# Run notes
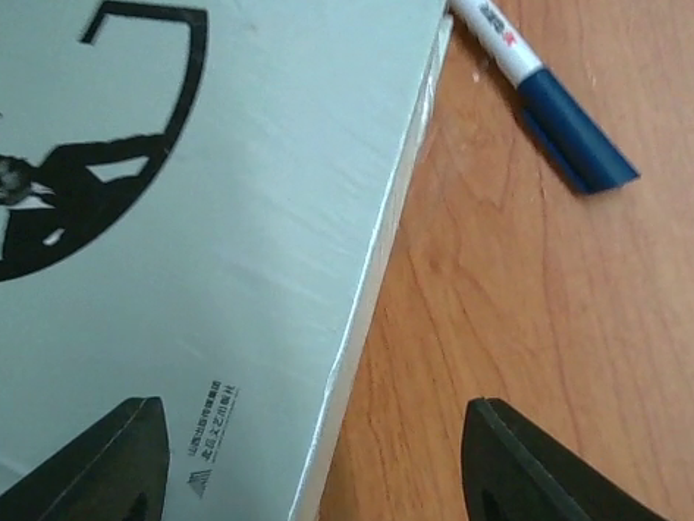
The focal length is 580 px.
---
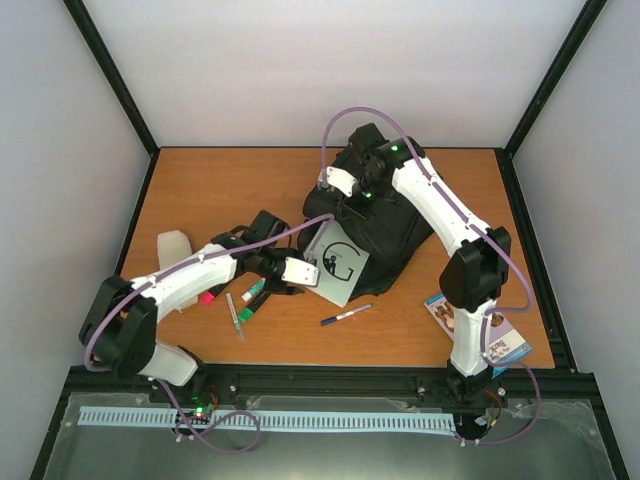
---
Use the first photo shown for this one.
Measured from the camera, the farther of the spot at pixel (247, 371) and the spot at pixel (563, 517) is the spot at pixel (247, 371).
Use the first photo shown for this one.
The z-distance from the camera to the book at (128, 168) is 6 inches.
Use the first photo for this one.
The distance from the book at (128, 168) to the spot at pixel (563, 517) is 5 inches.
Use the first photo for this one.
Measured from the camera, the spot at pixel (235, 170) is 5 inches away.
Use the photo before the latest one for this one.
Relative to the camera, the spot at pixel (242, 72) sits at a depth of 6 inches.
